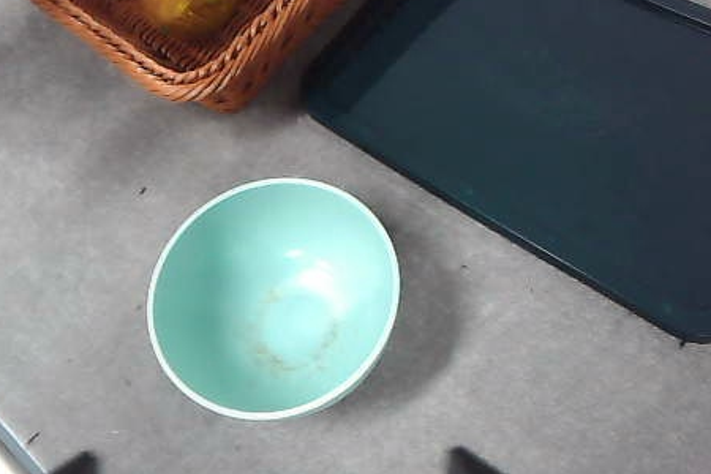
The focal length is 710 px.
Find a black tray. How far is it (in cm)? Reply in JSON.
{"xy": [564, 98], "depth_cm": 37.9}
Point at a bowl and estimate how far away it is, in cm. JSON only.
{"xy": [274, 291], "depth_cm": 38.4}
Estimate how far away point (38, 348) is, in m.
0.41
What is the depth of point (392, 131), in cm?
40.0
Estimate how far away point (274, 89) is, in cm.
43.6
